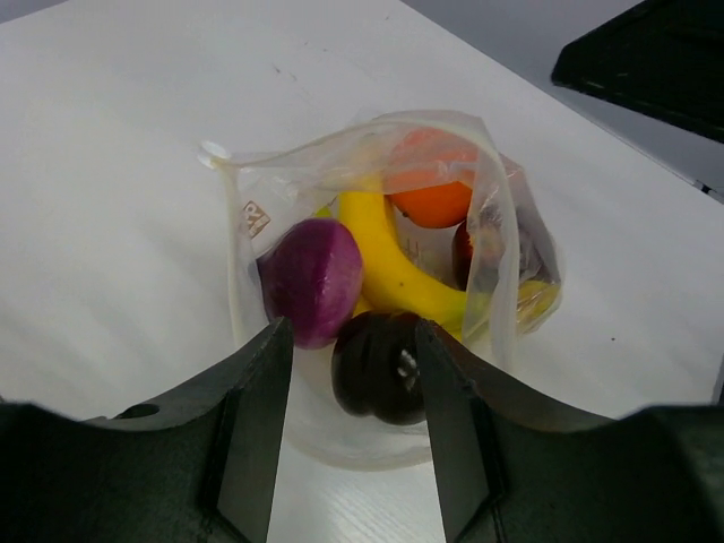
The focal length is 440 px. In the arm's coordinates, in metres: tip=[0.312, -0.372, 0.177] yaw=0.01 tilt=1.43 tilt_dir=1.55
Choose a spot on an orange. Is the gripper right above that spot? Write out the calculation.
Orange: pixel (433, 212)
Where the gripper would land: (311, 436)
Offset right in the picture ≈ 0.071 m
Offset up in the picture ≈ 0.144 m
Picture right, in the arm's axes = (cos(yaw), sin(yaw)) = (cos(0.01), sin(0.01)) = (1.000, 0.010)
Picture up, in the arm's axes = (-sin(yaw), cos(yaw)) = (-0.010, 1.000)
Move = offset right * picture right + offset up * picture up = 0.071 * (1.000, 0.010) + 0.144 * (-0.010, 1.000) = (0.070, 0.145) m
Goal = tip + move = (0.312, -0.372) + (0.070, 0.145) = (0.382, -0.227) m
Distance to move = sqrt(0.070^2 + 0.145^2) = 0.161 m
Lined up (within 0.02 m)? 0.161 >= 0.02, so no
